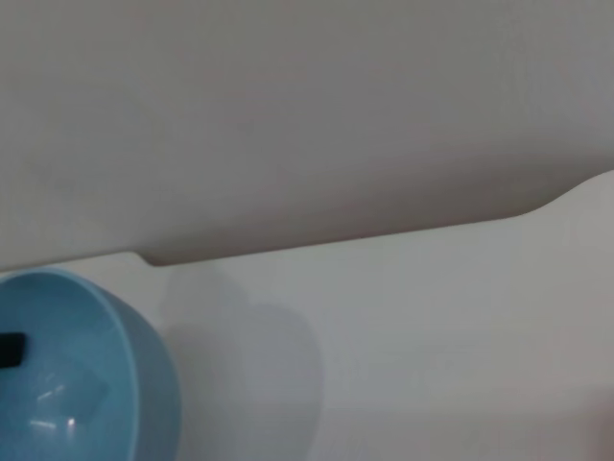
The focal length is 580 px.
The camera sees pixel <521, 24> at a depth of 11.1in.
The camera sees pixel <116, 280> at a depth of 21.0in.
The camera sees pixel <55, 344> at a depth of 16.7in.
